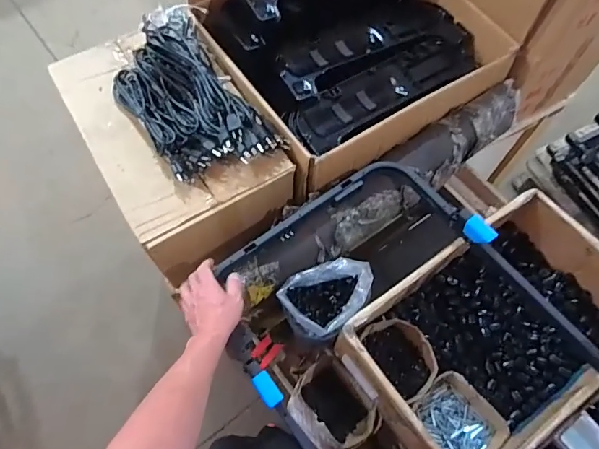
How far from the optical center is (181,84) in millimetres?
881

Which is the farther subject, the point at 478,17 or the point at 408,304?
the point at 478,17

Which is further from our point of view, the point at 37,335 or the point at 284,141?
the point at 37,335

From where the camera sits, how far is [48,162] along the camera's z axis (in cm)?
183.1

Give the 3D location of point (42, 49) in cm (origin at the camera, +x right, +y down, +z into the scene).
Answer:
(-137.9, -93.2, 227.9)

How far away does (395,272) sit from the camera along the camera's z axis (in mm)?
966

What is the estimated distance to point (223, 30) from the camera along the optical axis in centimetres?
102.5

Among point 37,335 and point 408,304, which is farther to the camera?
point 37,335

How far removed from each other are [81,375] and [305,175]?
4.459 ft

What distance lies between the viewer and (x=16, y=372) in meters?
1.557

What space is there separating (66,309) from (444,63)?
1630mm

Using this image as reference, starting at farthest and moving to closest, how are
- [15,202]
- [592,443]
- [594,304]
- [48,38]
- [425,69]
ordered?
[48,38] > [15,202] > [425,69] > [594,304] > [592,443]

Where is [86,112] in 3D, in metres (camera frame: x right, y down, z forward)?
(-0.466, -0.241, 0.920)

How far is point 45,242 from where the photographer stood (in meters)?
1.745

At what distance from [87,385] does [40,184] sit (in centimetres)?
90.5

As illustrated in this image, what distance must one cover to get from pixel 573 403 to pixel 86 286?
66.97 inches

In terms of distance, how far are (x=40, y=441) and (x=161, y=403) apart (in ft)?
4.664

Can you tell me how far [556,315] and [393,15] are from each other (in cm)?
80.1

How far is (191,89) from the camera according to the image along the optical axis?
0.873 metres

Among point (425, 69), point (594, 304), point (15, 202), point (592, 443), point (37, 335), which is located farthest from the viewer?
point (15, 202)

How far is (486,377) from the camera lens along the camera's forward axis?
855 millimetres

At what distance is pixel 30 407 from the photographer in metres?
1.530

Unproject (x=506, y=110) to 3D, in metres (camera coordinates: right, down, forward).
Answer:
(0.481, -0.260, 1.022)
